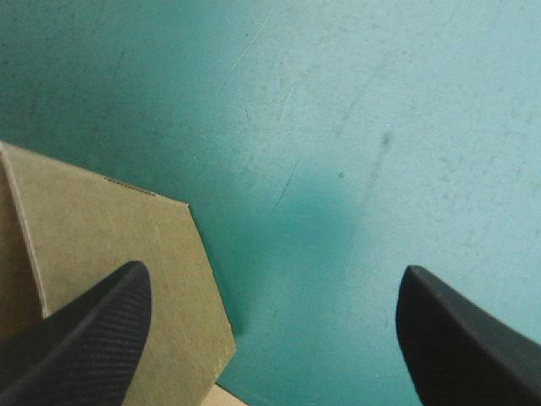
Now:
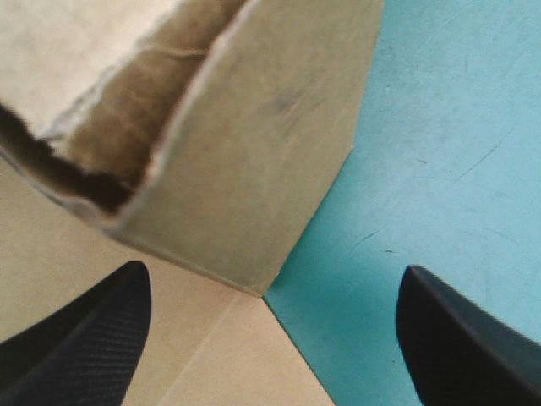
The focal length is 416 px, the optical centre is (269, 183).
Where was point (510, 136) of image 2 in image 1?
[295, 169]
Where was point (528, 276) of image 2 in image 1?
[338, 272]
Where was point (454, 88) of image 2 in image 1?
[243, 142]
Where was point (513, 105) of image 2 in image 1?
[290, 143]
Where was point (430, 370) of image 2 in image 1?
on the gripper
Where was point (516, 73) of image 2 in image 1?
[284, 115]
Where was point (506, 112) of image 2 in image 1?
[287, 150]
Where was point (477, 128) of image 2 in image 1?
[270, 170]
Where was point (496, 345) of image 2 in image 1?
on the gripper
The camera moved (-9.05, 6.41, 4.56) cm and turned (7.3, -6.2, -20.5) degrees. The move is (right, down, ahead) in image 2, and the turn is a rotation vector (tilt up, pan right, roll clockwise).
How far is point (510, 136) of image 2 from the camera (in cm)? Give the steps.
In image 1: (295, 169)
Lens distortion: small
Without the rotation = (295, 169) rotated by (-7.3, 6.2, 20.5) degrees = (334, 239)
Parallax in x = 334 − 510 = -176 px
Pixels from centre = 334 − 269 = 65 px
Depth = (focal length × move right − pixels from centre × move ahead) ÷ parallax = (416 × (-9.05) − 65 × 4.56) ÷ (-176) = (-3764.8 − 296.4) ÷ (-176) = -4061.2 ÷ (-176) = 23.1 cm
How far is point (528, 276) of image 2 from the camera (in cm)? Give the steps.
In image 1: (338, 272)
Lens distortion: small
Without the rotation = (338, 272) rotated by (-7.3, 6.2, 20.5) degrees = (340, 359)
Parallax in x = 340 − 528 = -188 px
Pixels from centre = 340 − 269 = 71 px
Depth = (focal length × move right − pixels from centre × move ahead) ÷ parallax = (416 × (-9.05) − 71 × 4.56) ÷ (-188) = (-3764.8 − 323.76) ÷ (-188) = -4088.56 ÷ (-188) = 21.7 cm
